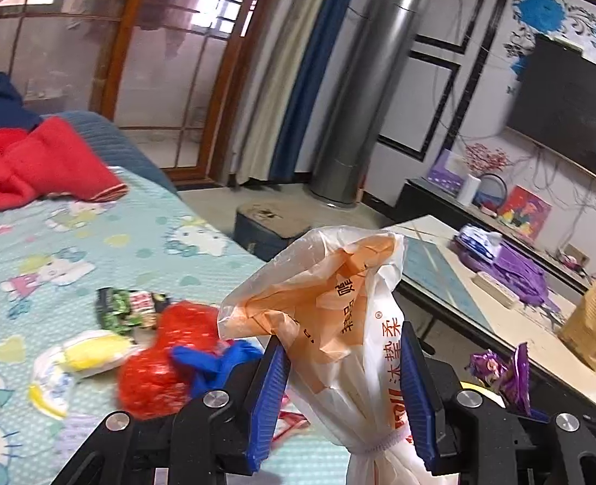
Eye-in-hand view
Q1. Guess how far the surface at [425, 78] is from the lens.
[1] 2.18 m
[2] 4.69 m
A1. [1]

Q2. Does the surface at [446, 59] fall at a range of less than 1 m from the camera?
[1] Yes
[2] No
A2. [2]

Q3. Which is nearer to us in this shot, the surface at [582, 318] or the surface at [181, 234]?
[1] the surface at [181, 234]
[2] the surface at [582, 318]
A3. [1]

